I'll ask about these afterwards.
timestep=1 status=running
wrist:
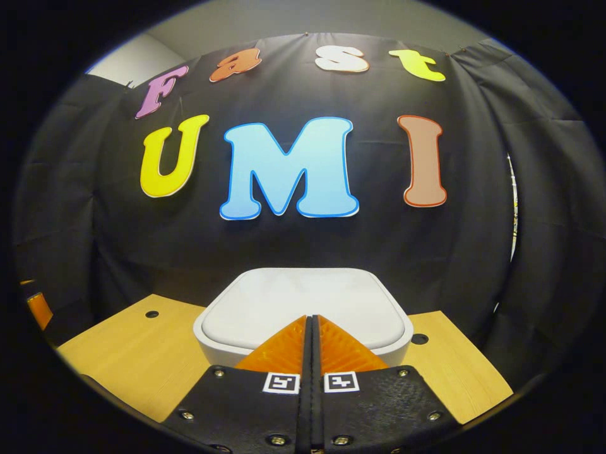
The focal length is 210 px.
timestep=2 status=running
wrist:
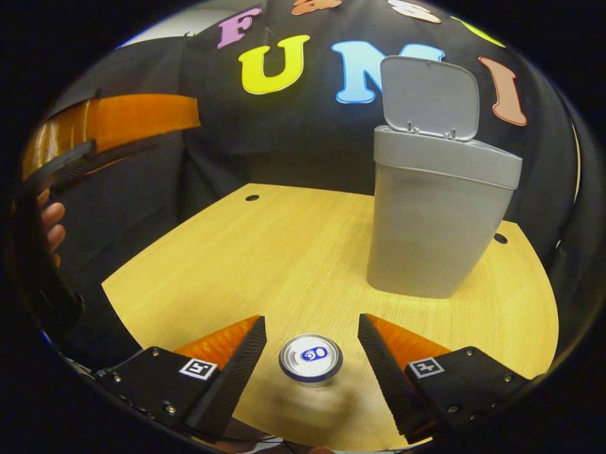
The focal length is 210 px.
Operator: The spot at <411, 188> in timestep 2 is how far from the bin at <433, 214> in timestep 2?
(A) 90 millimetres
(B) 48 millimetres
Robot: (B) 48 millimetres
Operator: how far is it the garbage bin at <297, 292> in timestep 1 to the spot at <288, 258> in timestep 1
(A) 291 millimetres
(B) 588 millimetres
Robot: (A) 291 millimetres
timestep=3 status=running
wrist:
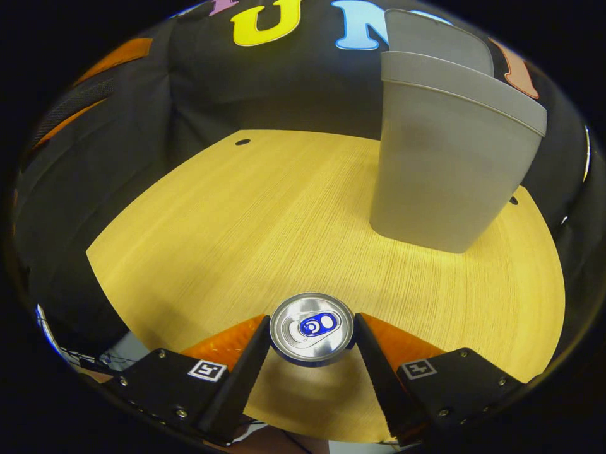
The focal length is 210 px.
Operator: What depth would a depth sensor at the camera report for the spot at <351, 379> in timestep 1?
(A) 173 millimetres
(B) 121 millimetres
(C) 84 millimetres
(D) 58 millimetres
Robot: (D) 58 millimetres
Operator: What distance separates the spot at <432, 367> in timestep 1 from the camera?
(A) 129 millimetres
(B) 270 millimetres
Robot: (B) 270 millimetres
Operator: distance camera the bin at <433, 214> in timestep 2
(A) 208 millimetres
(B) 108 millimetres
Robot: (A) 208 millimetres
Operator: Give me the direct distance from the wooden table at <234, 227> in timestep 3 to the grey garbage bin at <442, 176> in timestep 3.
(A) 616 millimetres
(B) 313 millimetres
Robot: (B) 313 millimetres
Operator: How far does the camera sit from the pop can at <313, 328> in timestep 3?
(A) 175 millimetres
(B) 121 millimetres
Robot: (B) 121 millimetres
